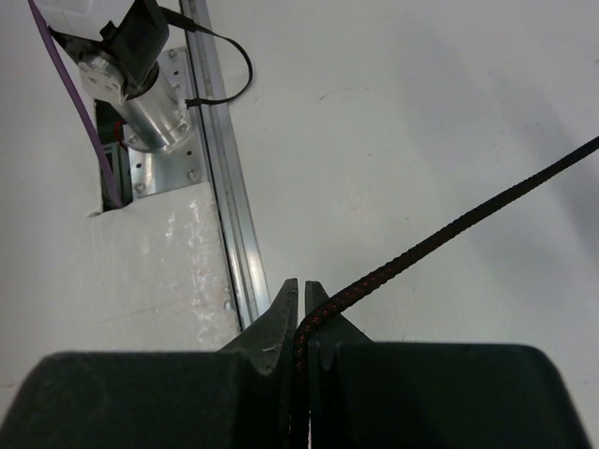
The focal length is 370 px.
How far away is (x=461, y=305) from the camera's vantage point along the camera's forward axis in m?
0.36

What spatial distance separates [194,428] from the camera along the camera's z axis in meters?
0.03

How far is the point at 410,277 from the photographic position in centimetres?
37.4

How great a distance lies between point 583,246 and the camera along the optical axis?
37.5 centimetres

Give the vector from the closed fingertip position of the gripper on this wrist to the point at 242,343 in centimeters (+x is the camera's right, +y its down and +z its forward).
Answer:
(-1.2, 0.3, -6.6)

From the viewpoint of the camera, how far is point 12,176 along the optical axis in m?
0.44

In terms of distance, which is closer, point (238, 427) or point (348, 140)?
point (238, 427)

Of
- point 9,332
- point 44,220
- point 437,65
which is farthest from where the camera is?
point 437,65

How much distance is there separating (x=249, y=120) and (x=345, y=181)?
0.14 meters

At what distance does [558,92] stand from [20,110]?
66.7 cm

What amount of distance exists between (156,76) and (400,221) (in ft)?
0.95

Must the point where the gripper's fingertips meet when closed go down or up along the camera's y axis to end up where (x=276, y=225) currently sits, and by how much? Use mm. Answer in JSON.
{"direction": "up", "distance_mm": 25}

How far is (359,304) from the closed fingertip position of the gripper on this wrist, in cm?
23.3

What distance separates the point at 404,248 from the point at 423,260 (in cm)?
2.2

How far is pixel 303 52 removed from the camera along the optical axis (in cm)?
47.1

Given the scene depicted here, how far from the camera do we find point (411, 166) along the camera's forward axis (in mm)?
413

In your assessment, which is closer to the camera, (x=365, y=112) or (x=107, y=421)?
(x=107, y=421)

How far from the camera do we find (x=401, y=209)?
1.305 ft

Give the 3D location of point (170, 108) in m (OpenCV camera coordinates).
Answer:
(-0.146, -0.130, 0.402)

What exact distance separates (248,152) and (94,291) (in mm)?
224

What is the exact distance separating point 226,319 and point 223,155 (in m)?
0.19

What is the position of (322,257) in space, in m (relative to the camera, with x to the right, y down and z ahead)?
(0.019, 0.032, 0.386)

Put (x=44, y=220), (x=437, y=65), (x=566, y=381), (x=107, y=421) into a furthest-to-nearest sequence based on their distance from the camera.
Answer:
1. (x=437, y=65)
2. (x=44, y=220)
3. (x=566, y=381)
4. (x=107, y=421)

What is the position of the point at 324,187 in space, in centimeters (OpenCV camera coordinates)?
(2.2, -4.4, 41.0)

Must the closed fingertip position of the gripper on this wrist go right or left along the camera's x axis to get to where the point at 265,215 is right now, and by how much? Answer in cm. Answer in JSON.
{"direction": "left", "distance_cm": 4.0}

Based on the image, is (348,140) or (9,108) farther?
(9,108)

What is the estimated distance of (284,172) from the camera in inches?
16.50
